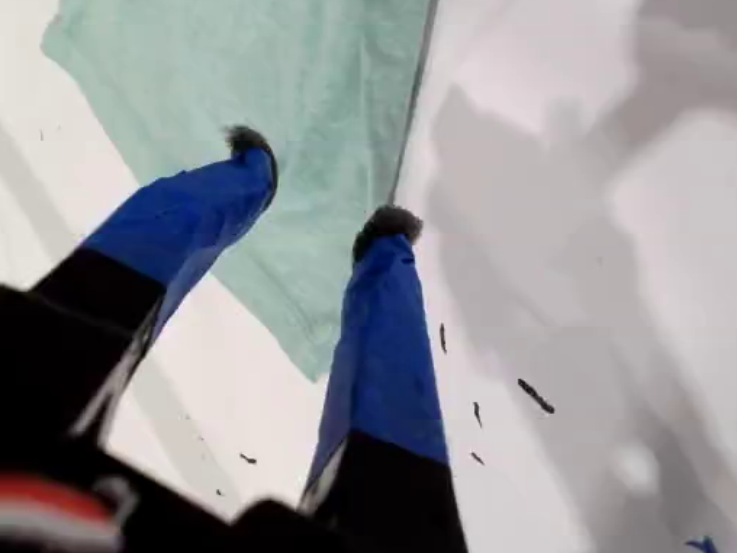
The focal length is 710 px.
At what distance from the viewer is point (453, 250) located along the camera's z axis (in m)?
0.270

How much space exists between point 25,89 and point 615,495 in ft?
1.251

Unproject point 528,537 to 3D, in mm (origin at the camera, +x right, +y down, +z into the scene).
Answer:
(61, 99, 272)

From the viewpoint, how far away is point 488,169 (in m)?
0.258

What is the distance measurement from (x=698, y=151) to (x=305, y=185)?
0.150m

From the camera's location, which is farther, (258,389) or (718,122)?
(258,389)

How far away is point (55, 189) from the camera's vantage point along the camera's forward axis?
420 mm

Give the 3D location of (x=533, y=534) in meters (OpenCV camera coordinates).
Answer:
(0.062, 0.098, 0.271)

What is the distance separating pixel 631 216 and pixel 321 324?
13.7cm

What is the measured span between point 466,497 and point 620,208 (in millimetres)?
127

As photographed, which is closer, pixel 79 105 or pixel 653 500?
pixel 653 500

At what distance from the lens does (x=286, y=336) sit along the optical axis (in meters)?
0.323

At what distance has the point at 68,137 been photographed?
15.88 inches

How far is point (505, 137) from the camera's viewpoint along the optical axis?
0.253 metres

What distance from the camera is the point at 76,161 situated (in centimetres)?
40.4

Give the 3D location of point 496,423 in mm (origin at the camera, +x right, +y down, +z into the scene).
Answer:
(49, 56, 272)

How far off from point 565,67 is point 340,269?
119 millimetres

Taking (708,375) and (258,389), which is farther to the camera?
(258,389)

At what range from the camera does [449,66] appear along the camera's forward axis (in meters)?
0.258

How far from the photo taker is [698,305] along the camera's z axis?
0.229 meters

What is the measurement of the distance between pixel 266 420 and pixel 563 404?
0.478 feet
